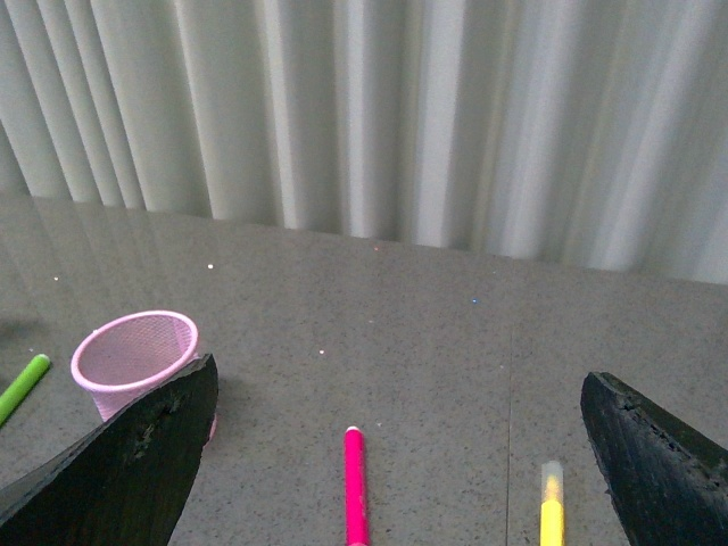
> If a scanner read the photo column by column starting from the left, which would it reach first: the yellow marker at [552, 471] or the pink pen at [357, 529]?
the pink pen
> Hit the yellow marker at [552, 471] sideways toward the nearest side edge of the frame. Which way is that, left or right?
right
